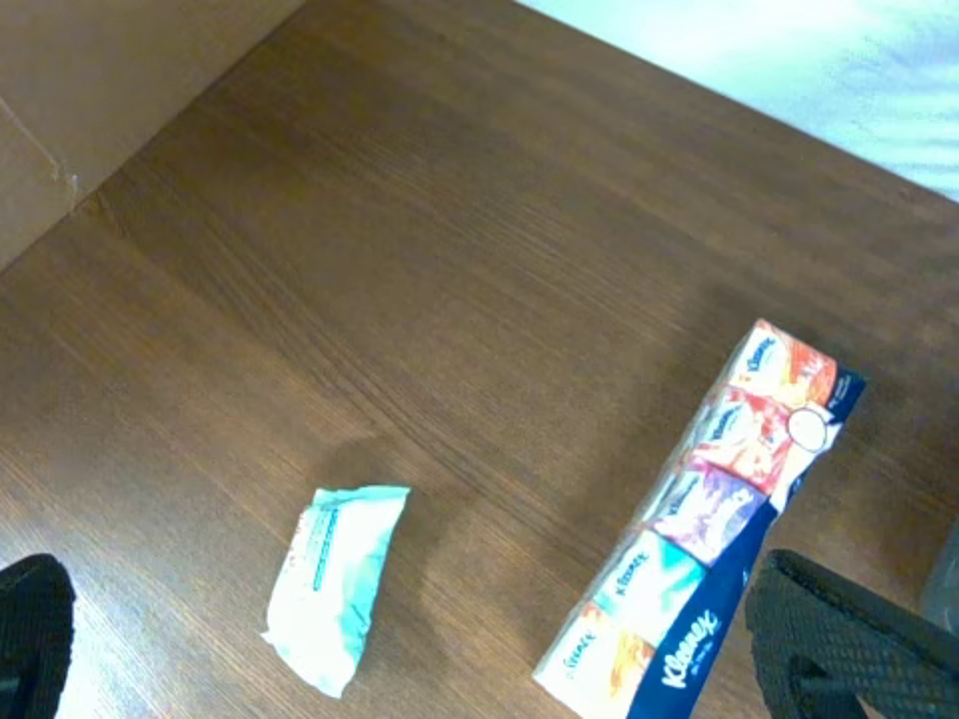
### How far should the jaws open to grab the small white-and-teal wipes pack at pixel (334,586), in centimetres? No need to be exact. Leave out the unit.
6

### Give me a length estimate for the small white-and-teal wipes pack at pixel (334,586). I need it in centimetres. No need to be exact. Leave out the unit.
11

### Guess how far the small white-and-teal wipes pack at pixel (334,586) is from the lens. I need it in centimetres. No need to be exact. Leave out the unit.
39

